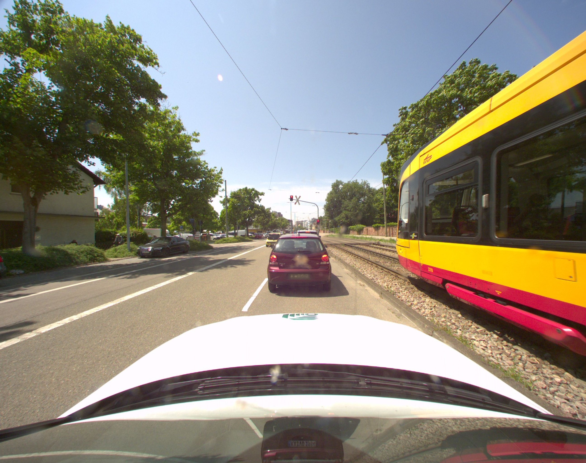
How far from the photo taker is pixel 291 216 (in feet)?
215

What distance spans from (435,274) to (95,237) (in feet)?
88.8

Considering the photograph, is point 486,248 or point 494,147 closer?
point 494,147

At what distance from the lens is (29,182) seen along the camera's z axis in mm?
9542

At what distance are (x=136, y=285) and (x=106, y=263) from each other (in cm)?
912

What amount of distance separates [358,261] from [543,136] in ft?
29.1

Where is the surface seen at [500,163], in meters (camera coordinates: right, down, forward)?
(4.22, -1.36, 4.55)

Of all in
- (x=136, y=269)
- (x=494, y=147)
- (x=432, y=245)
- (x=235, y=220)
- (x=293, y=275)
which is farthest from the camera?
(x=235, y=220)

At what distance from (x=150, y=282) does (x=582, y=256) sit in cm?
870

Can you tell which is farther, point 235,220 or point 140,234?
point 235,220

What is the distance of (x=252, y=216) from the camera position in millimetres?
50698

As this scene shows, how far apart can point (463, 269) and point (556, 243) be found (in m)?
1.41

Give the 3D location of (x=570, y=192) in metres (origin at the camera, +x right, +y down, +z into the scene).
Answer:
(2.65, -0.36, 2.12)

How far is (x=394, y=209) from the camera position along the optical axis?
703 cm

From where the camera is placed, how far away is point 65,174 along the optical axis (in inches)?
433

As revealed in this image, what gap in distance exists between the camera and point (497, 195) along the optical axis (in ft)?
17.9

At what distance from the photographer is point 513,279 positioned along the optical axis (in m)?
2.74

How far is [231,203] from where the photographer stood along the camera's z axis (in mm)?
39516

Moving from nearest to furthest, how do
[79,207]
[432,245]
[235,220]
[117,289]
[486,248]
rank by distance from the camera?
1. [486,248]
2. [432,245]
3. [117,289]
4. [79,207]
5. [235,220]

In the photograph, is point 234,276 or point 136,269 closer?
point 234,276

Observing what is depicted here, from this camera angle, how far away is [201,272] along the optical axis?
8.20 metres

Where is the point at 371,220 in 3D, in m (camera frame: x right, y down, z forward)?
(23.88, -3.20, 70.09)

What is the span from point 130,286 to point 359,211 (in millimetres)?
64320
